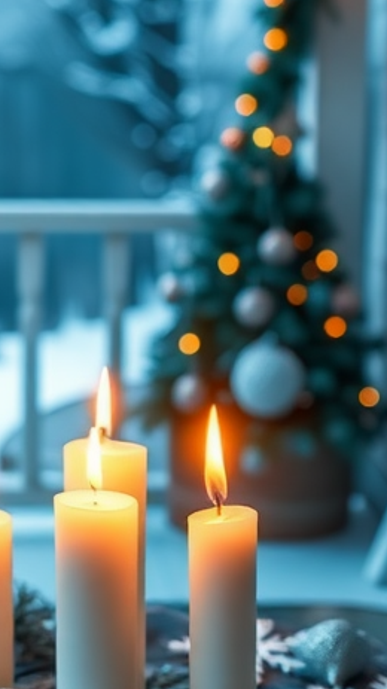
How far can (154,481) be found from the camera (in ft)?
12.1

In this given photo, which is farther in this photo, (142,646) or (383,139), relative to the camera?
(383,139)

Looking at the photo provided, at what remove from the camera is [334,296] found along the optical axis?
3404 millimetres

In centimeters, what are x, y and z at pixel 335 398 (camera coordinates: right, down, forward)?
(33, 12, 341)

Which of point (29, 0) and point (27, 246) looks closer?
point (27, 246)

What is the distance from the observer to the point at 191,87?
18.2ft

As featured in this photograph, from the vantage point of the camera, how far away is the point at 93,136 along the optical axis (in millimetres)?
5834

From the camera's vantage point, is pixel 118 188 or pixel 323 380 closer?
pixel 323 380

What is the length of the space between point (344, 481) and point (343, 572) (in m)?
0.38

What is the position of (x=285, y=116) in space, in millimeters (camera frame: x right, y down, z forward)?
(221, -552, 3660)

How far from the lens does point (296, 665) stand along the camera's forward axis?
5.31 feet

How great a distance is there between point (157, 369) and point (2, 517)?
2.13m

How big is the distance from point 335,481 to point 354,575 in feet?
1.22

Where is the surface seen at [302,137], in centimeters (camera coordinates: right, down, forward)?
(27, -51, 375)

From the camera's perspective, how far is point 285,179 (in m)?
3.50

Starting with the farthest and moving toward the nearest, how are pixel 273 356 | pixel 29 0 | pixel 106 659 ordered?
pixel 29 0 → pixel 273 356 → pixel 106 659

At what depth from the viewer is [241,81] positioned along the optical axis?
369 centimetres

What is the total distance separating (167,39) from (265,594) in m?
3.02

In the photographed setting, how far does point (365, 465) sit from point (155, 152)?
90.9 inches

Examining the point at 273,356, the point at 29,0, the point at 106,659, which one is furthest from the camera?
the point at 29,0

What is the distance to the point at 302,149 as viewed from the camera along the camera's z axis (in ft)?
13.4

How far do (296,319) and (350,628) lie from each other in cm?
183

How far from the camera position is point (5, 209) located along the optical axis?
3.51 meters
